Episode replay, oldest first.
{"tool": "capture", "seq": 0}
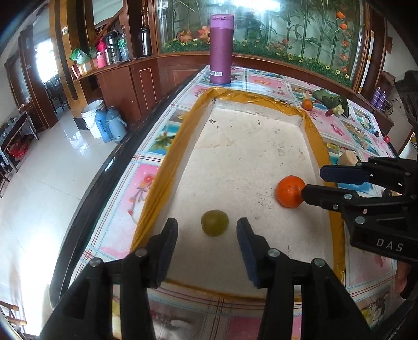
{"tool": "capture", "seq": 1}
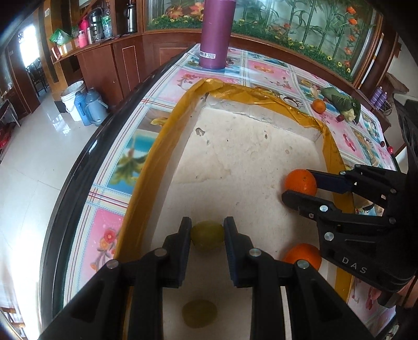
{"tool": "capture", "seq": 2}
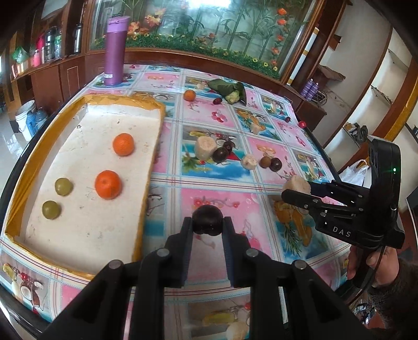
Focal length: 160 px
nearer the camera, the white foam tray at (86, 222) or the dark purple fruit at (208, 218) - the dark purple fruit
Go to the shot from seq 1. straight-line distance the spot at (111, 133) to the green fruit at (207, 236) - 6.5 inches
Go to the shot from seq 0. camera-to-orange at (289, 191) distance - 5.8 inches
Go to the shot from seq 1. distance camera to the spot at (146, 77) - 10.4 inches
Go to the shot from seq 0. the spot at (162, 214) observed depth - 5.9 inches
